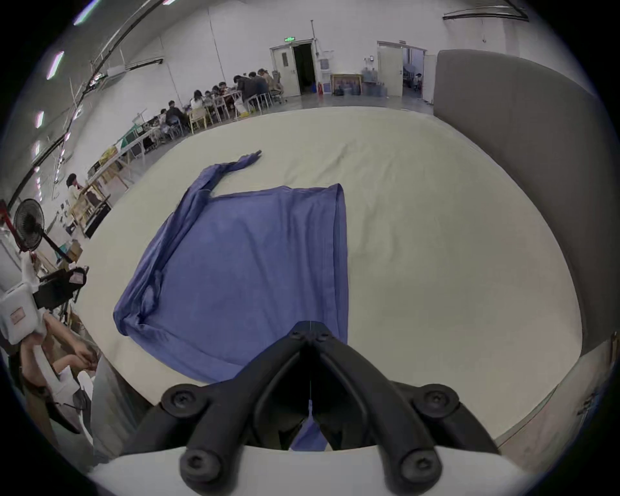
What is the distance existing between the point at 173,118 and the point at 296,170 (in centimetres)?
619.6

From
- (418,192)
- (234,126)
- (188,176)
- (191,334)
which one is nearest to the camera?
(191,334)

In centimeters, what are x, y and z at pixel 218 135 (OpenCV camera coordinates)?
(-56.1, -70.0, 90.7)

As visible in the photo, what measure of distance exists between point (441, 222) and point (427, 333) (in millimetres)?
208

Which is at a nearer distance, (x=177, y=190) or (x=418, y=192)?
(x=418, y=192)

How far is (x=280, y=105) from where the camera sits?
13.858 feet

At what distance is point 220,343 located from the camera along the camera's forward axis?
0.676ft

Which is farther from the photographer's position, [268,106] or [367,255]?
[268,106]

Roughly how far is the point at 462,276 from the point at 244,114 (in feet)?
17.072

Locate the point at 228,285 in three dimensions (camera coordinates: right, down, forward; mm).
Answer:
(-123, 56, 259)

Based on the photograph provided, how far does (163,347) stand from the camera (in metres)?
0.199

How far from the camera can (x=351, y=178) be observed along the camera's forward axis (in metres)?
0.389

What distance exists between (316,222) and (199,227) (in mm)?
253

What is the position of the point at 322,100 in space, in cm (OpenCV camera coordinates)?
(36.7, -414.3, 408.0)

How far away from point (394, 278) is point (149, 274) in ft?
1.419

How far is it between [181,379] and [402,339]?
303 mm

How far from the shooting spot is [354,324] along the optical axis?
0.675 ft

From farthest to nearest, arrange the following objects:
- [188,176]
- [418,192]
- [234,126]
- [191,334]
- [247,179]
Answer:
1. [234,126]
2. [188,176]
3. [247,179]
4. [418,192]
5. [191,334]

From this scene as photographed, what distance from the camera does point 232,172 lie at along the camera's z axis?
0.493 metres

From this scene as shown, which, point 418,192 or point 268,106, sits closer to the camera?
point 418,192

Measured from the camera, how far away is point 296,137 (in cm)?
60.7

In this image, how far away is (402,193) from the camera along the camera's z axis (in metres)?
0.339

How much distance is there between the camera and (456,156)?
0.441 m
